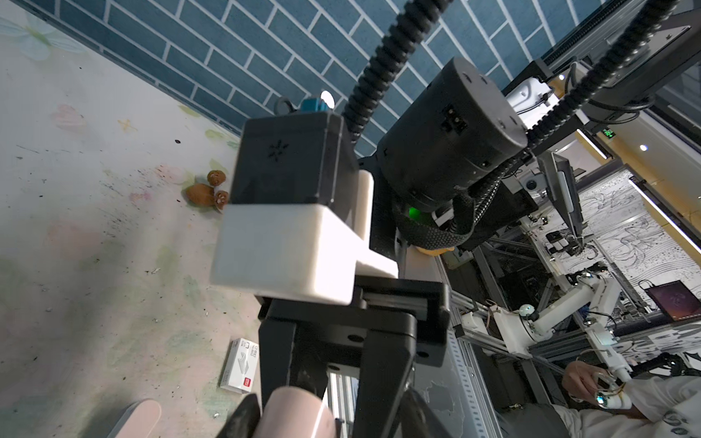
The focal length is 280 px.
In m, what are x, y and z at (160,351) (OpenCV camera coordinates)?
(-0.210, 0.136, 0.285)

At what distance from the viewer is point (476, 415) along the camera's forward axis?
0.614m

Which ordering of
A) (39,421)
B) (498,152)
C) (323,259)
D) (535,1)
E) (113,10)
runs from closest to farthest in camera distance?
(323,259) → (498,152) → (39,421) → (113,10) → (535,1)

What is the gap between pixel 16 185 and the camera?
0.277 metres

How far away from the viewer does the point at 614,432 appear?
88.7 centimetres

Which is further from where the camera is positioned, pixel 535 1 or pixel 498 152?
pixel 535 1

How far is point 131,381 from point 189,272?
0.426 feet

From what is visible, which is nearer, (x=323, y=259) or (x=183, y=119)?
(x=323, y=259)

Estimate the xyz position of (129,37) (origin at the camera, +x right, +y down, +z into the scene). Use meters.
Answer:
(-0.397, -0.302, 0.500)

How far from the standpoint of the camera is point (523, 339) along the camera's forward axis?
0.948 m

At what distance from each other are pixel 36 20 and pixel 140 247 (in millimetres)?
370

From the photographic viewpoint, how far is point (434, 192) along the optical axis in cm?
15.4

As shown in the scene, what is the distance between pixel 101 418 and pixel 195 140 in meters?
0.399

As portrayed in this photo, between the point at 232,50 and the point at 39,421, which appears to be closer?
the point at 39,421

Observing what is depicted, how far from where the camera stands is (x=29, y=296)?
23.7 centimetres

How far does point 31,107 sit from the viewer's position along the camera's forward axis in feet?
1.078

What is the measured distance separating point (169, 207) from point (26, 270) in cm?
16.1

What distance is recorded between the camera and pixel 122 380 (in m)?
0.251

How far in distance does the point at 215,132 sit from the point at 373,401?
55.4 cm

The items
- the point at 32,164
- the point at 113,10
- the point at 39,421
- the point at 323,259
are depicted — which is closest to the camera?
the point at 323,259

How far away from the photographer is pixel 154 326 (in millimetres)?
294

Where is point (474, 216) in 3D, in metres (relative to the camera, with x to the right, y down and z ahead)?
(0.064, 0.000, 0.154)

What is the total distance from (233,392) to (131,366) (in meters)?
0.112
